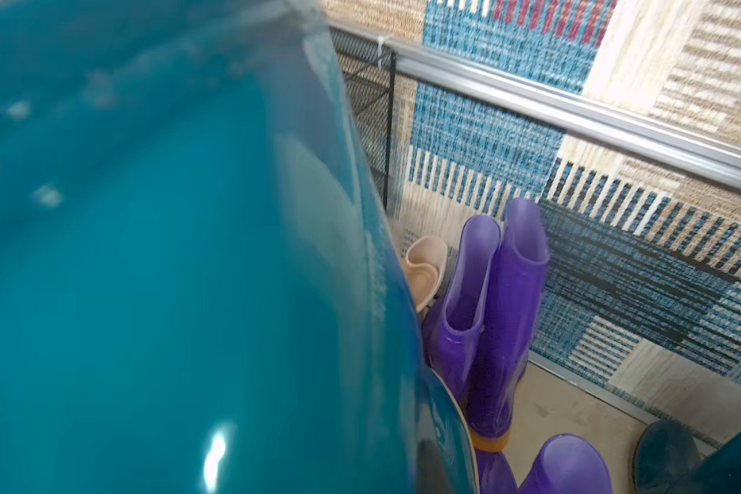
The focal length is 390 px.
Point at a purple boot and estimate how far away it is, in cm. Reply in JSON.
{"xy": [516, 286], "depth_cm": 37.6}
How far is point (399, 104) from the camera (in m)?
0.589
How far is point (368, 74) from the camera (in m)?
0.549
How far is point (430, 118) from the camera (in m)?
0.579
